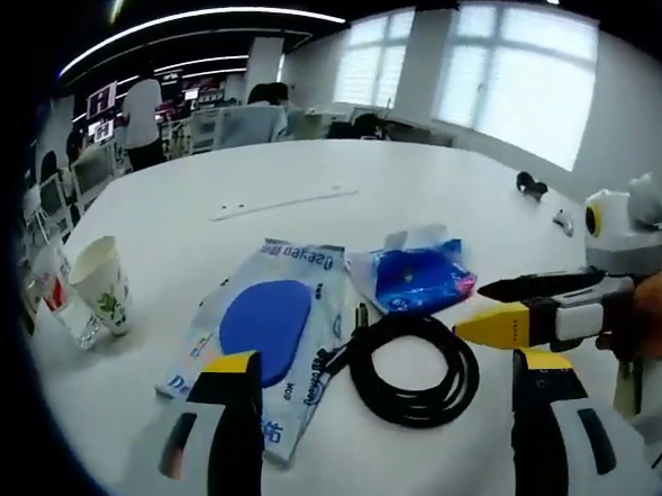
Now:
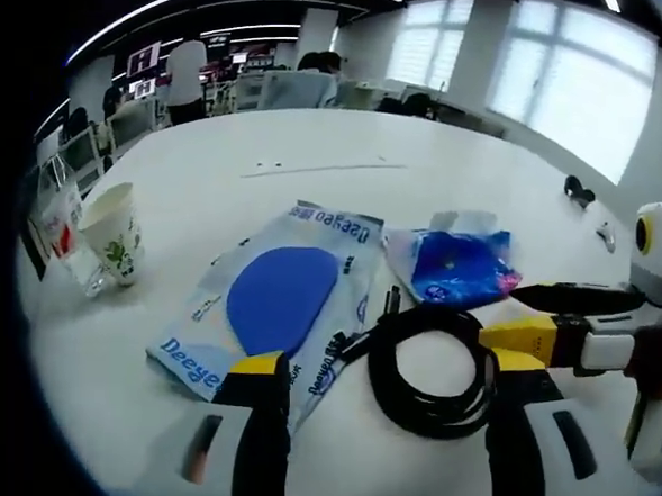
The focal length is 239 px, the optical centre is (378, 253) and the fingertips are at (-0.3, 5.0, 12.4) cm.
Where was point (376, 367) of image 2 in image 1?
[358, 375]
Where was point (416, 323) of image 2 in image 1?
[386, 331]
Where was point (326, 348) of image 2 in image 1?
[312, 364]
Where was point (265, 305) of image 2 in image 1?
[253, 335]
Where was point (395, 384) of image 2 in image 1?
[377, 386]
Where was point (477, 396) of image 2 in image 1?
[453, 384]
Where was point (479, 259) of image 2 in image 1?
[434, 268]
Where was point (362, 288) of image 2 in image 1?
[334, 309]
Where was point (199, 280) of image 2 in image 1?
[191, 321]
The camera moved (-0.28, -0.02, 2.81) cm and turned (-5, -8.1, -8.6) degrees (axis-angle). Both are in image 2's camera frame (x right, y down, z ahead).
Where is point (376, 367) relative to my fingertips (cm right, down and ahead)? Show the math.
Match in image 1: (358, 375)
Lens distortion: too large to triangulate
Estimated depth ≈ 14.2 cm
Right of the camera ≈ -0.2 cm
Down from the camera ≈ 7.4 cm
From the fingertips = (right, down, depth) - fingertips = (-0.2, 7.4, 14.2) - (-0.3, 5.0, 12.4) = (0.1, 2.4, 1.8) cm
Would the fingertips close on that exact spot? no
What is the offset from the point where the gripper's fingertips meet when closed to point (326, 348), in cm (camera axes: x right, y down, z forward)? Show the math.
Match in image 1: (312, 364)
Lens distortion: too large to triangulate
Estimated depth ≈ 15.0 cm
Right of the camera ≈ -3.5 cm
Down from the camera ≈ 6.4 cm
From the fingertips = (right, down, depth) - fingertips = (-3.5, 6.4, 15.0) - (-0.3, 5.0, 12.4) = (-3.2, 1.4, 2.6) cm
Would the fingertips close on that exact spot? no
